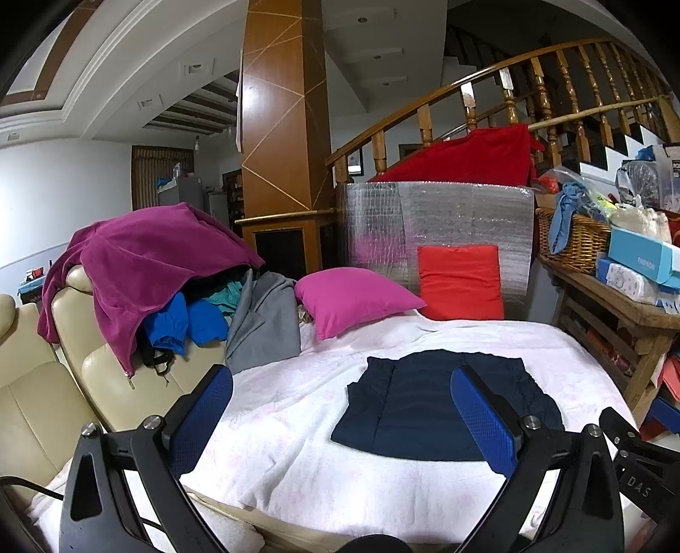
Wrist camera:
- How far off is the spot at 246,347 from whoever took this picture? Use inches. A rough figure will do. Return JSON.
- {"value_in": 31}
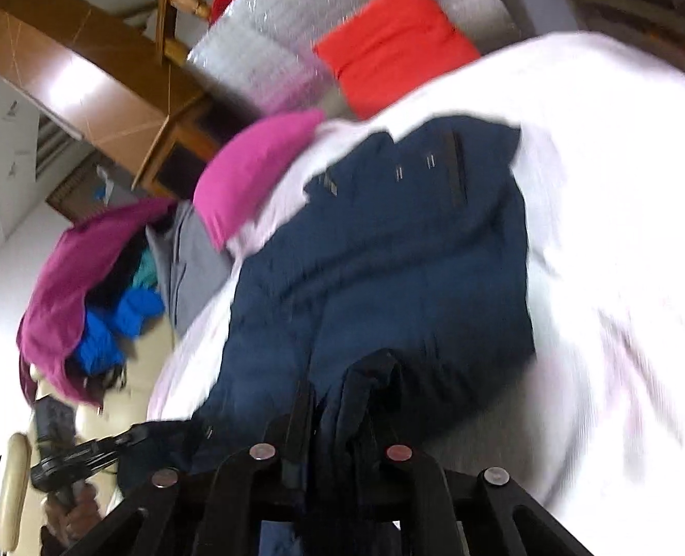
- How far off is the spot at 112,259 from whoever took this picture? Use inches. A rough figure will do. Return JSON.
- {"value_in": 30}
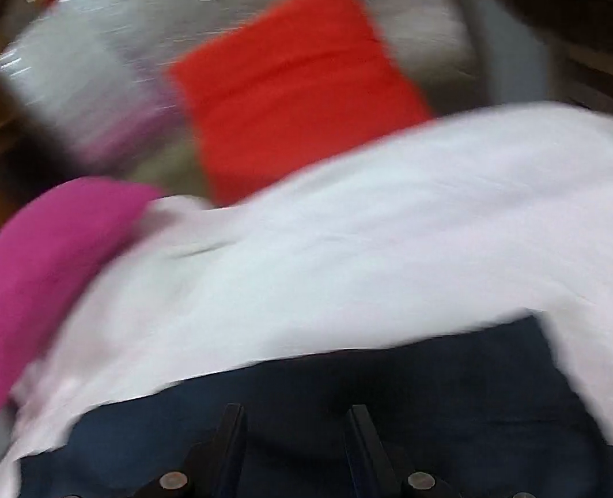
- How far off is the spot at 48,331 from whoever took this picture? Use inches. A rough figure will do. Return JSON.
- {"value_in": 16}
